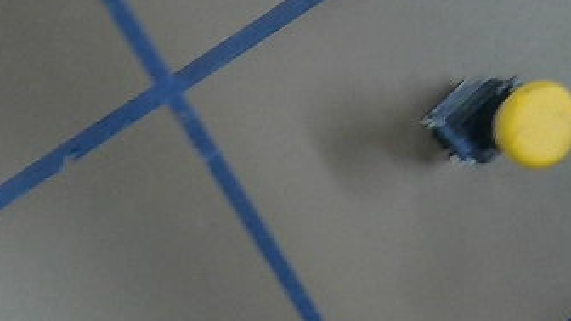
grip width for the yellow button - 37 mm
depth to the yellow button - 340 mm
